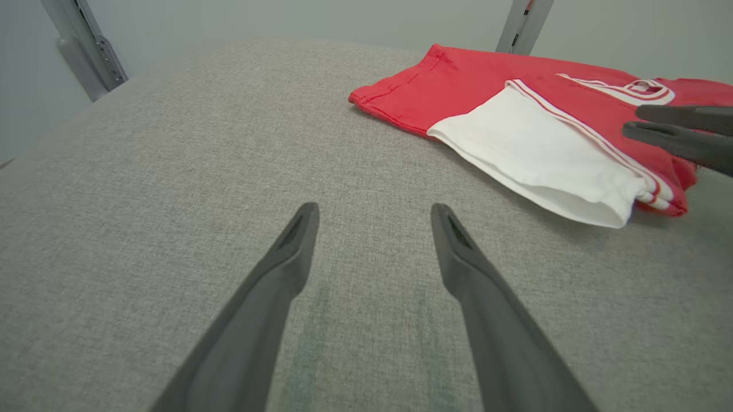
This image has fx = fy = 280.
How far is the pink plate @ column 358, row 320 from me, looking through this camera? pink plate not visible
